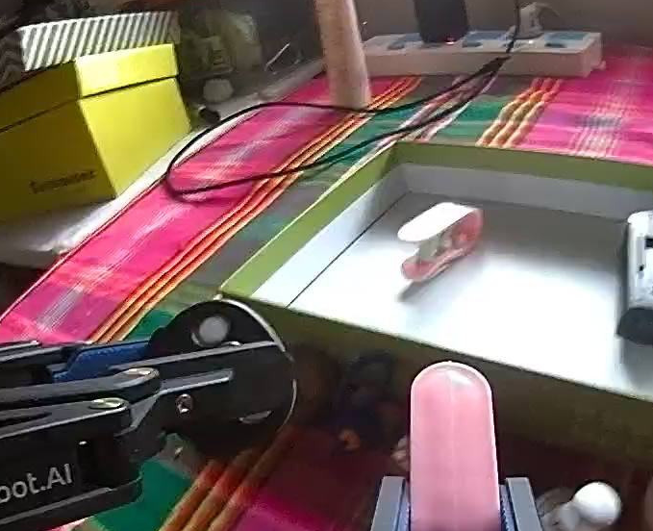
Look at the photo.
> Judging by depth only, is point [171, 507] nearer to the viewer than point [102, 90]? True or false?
True
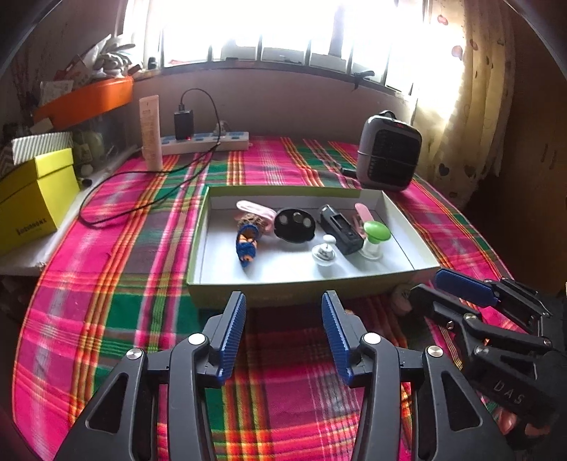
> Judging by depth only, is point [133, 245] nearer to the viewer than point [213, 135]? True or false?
True
